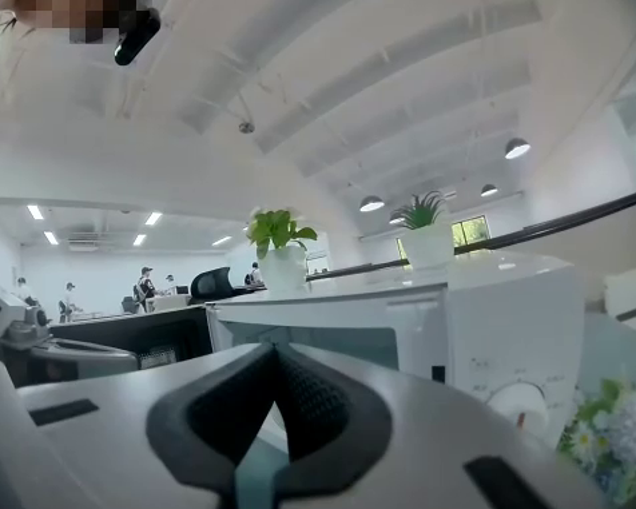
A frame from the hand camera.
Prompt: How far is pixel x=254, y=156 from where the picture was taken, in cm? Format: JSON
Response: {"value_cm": 354}

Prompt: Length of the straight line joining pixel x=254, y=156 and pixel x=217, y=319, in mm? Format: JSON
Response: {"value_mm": 3962}

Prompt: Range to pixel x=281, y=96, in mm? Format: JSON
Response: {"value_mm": 2496}

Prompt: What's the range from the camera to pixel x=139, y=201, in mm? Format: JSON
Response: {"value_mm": 1895}

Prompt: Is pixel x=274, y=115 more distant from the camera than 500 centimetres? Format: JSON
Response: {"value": false}

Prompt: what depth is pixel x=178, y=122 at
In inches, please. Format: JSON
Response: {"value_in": 88}

